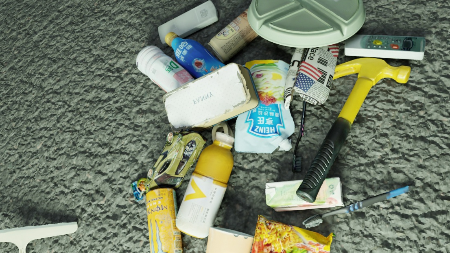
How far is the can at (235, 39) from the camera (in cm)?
79.7
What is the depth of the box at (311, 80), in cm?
68.7
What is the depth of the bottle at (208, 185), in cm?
67.9
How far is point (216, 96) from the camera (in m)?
0.665
